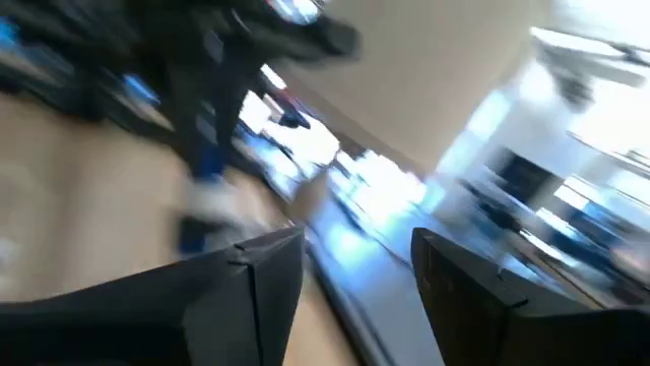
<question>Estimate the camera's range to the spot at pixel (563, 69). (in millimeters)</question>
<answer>3531 mm</answer>
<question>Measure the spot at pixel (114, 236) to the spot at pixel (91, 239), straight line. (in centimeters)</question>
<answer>2.3 cm</answer>
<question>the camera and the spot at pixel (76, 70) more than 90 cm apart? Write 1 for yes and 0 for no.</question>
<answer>0</answer>
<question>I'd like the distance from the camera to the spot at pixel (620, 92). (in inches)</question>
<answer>125.1 in</answer>
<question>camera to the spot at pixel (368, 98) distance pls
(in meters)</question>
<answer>0.287 m</answer>
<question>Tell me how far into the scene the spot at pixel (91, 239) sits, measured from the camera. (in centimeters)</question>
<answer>35.4 cm</answer>
